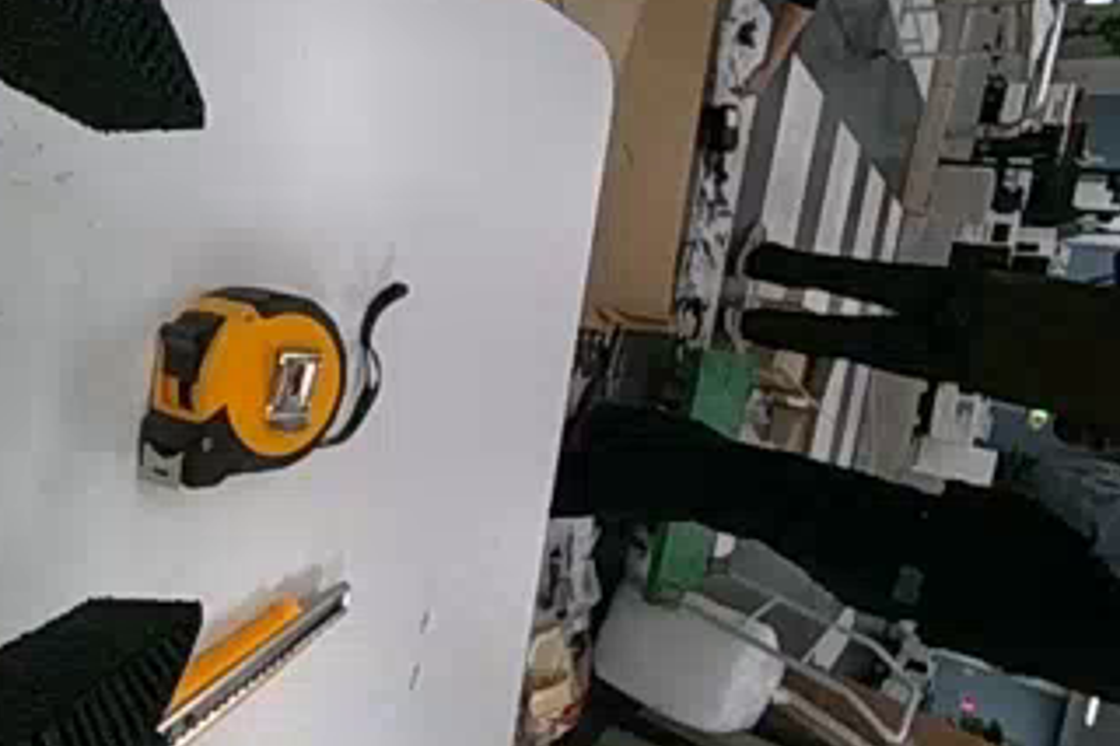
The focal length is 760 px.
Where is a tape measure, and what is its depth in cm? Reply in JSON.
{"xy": [250, 358], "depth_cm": 29.5}
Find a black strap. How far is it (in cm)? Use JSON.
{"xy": [397, 288], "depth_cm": 38.5}
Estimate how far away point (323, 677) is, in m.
0.418
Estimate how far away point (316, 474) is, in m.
0.387
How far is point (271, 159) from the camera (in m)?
0.331
